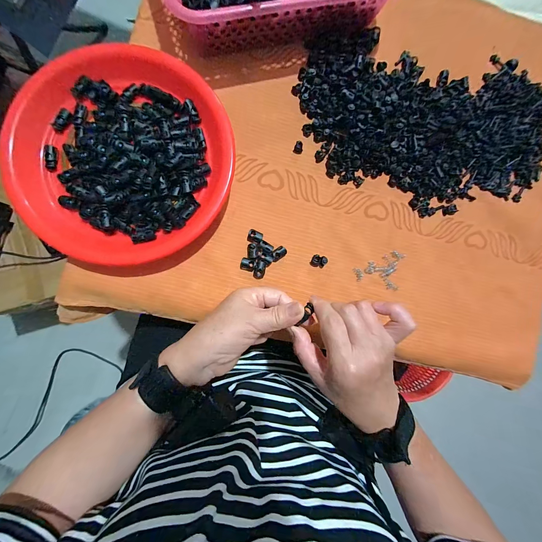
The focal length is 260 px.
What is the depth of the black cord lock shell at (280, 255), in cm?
34.8
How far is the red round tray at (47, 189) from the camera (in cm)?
31.2
